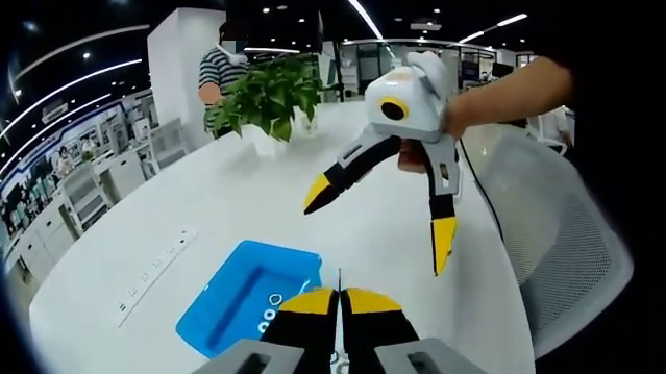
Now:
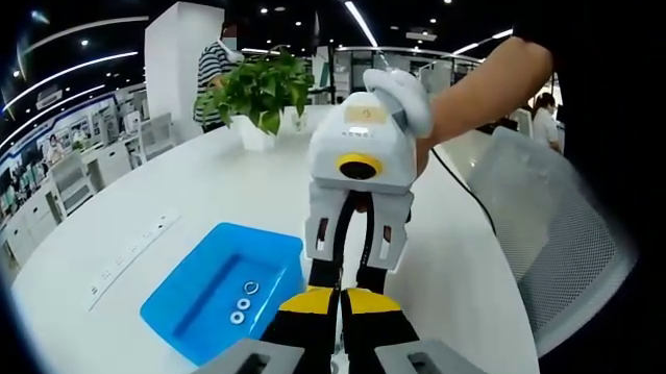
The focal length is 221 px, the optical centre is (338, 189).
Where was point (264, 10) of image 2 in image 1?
[266, 10]
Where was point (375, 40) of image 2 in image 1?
[380, 32]
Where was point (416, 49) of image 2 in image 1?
[421, 39]
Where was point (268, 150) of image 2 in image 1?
[281, 156]
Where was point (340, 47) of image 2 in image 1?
[345, 41]
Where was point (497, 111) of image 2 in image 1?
moved
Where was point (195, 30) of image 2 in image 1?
[197, 34]
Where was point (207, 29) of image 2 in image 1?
[210, 32]
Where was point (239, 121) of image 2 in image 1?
[250, 129]
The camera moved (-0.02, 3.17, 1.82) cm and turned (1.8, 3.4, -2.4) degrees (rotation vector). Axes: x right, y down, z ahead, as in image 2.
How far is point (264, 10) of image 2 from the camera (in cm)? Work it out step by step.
Match in image 1: (266, 10)
Lens distortion: too large to triangulate
Depth by eye: about 301.7 cm
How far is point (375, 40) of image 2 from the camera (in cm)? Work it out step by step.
Match in image 1: (380, 32)
Lens distortion: too large to triangulate
Depth by eye: about 476.7 cm
